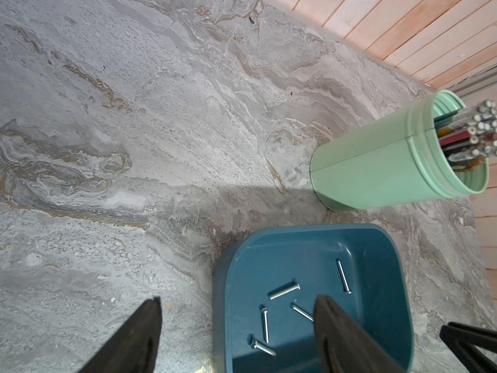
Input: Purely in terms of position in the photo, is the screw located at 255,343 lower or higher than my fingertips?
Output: Lower
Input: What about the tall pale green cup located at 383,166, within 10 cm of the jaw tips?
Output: No
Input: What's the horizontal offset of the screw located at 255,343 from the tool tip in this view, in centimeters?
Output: right by 1.9
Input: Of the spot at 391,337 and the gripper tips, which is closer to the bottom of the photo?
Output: The spot at 391,337
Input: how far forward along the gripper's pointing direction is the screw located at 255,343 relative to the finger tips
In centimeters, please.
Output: 7.6
